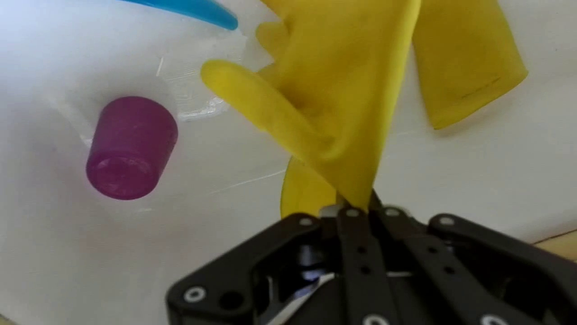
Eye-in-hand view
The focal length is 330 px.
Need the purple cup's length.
Approximately 4 inches.

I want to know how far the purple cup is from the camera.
Approximately 11 inches.

